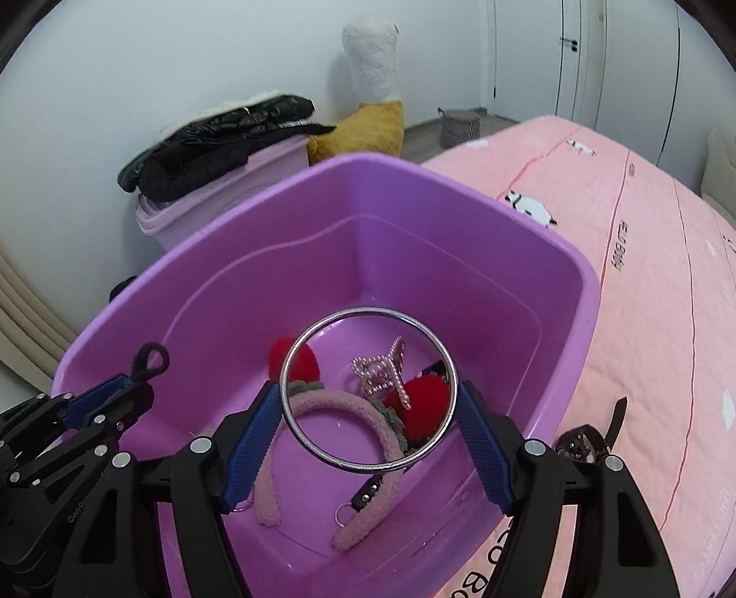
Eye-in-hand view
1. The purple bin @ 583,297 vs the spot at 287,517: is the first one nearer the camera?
yes
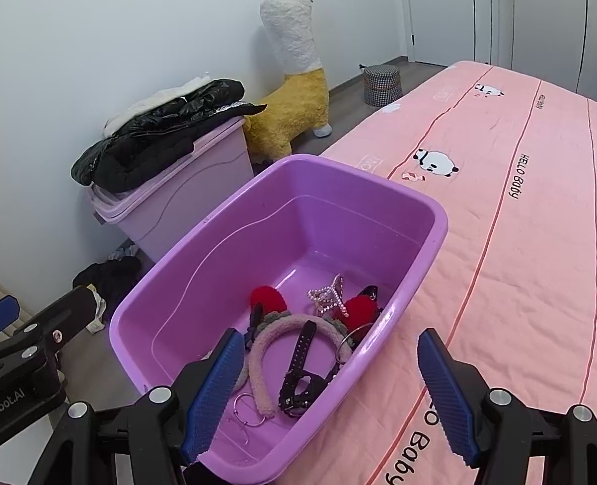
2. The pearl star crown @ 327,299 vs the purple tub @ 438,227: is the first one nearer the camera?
no
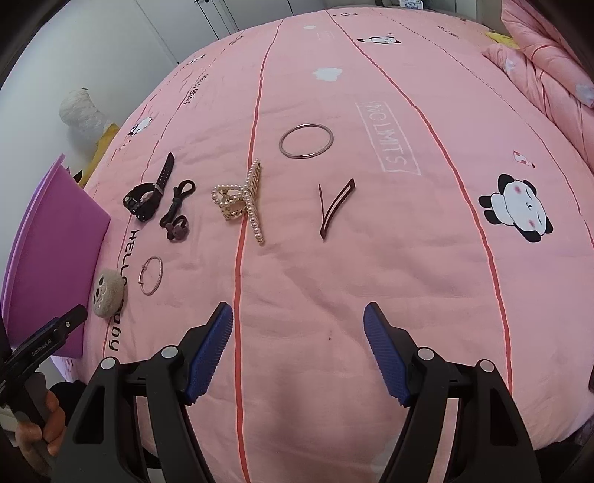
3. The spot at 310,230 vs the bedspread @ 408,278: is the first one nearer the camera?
no
